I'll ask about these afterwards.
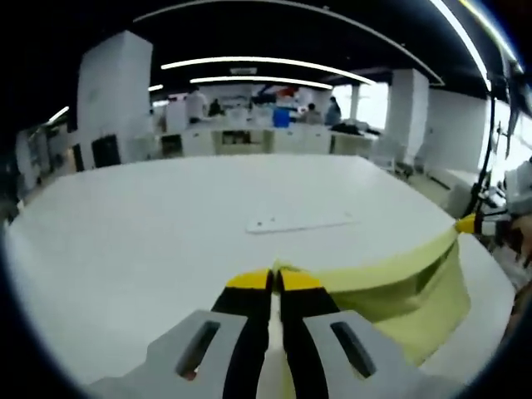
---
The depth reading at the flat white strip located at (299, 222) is 39.6 centimetres.
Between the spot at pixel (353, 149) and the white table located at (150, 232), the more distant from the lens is the spot at pixel (353, 149).
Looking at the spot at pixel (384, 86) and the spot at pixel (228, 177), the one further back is the spot at pixel (384, 86).
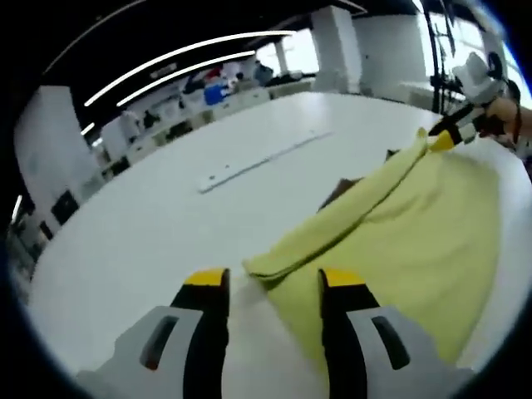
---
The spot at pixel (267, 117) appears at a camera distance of 55.3 centimetres.
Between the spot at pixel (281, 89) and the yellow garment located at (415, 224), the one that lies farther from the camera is the spot at pixel (281, 89).
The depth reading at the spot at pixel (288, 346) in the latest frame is 8.5 centimetres.
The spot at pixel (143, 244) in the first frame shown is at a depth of 28.6 centimetres.
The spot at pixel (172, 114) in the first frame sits 176.3 centimetres from the camera.
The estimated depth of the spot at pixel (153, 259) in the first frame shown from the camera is 26.0 centimetres.
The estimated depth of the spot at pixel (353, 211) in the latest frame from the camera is 14.5 centimetres.
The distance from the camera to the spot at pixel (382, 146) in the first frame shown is 207.2 centimetres.
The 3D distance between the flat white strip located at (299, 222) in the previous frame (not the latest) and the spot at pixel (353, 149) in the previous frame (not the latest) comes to 301.8 centimetres.
